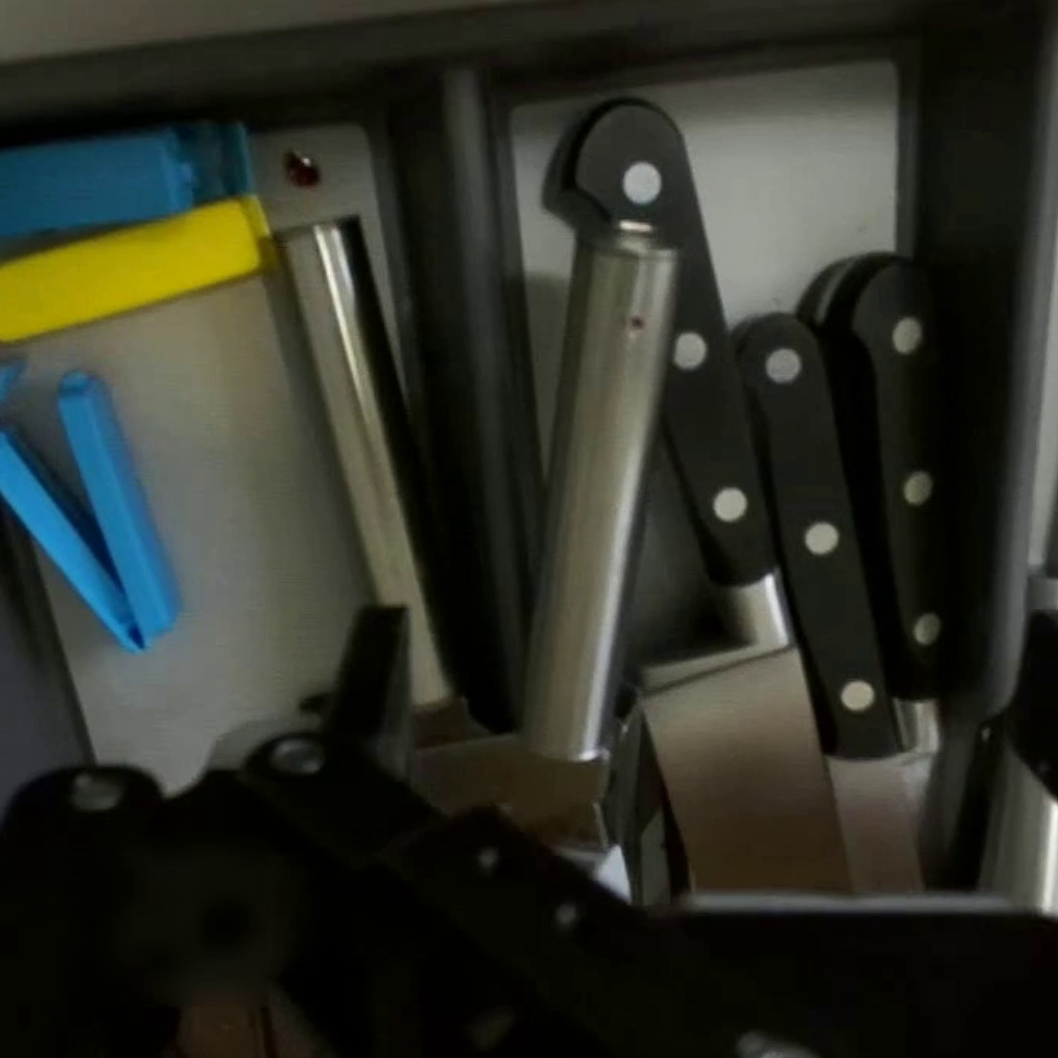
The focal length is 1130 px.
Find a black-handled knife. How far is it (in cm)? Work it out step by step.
Location: (785, 363)
Opposite edges: (780, 546), (863, 529)
Span in the image = sqrt((863 - 780)^2 + (546 - 529)^2) = 85 px
Physical span ≈ 1.9 cm
Depth = focal length * physical span / span in the image = 1130 * 1.9 / 85 = 25.3 cm
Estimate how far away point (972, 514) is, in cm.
23.9
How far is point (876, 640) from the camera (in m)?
0.257
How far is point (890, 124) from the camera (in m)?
0.231
